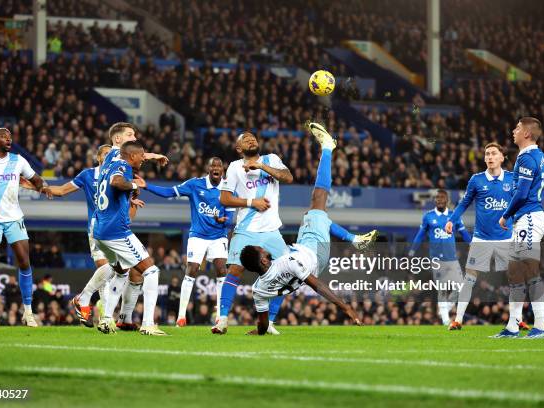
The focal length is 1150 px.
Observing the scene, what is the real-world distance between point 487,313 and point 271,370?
21.4 m

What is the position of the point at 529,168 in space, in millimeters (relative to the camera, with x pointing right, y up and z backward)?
(2967, 409, -13253)

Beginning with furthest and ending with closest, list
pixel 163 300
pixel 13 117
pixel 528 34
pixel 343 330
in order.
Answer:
pixel 528 34, pixel 13 117, pixel 163 300, pixel 343 330

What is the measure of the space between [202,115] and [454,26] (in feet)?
66.0

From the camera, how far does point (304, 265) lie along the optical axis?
13.0 metres

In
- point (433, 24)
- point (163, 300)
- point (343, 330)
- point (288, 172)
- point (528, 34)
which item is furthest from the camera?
point (528, 34)

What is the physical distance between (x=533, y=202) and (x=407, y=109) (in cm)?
2864

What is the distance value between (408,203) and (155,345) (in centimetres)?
2536

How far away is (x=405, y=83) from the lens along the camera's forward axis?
151ft

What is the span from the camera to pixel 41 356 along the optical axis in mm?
9866

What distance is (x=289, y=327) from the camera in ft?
62.8

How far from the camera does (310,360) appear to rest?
9706mm

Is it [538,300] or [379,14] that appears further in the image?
[379,14]

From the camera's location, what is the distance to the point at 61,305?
25273mm

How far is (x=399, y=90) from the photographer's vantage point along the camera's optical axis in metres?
45.0

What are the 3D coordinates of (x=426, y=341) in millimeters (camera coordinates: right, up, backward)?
(1769, -1574, -13157)

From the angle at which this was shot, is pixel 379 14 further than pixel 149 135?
Yes

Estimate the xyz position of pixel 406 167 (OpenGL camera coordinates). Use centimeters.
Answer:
(432, 117, -3691)

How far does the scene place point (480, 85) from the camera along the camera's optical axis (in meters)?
46.2

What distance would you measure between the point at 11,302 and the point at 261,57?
21.4 metres

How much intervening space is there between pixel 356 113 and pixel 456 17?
15.5m

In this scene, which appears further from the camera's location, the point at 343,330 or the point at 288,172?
the point at 343,330

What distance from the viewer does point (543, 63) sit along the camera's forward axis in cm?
5092
